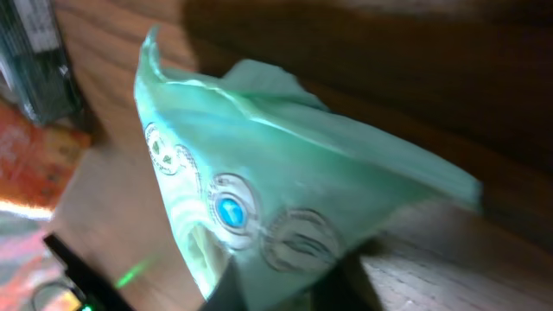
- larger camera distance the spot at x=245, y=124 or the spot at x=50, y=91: The spot at x=50, y=91.
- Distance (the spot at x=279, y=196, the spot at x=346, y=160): 2 cm.
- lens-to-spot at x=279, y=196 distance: 7 cm.
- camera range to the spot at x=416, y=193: 6 cm.
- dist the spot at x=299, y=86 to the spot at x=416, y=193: 4 cm.
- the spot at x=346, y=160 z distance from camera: 7 cm.
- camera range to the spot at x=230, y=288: 6 cm.
